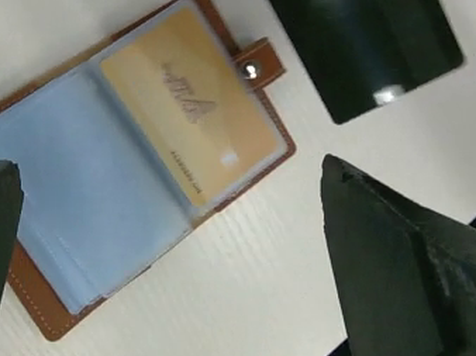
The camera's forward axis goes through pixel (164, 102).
Assuming the axes x right, y up, z backward, what is the location of the beige credit card in millimetres relative to the camera?
Answer: [5, 11, -269]
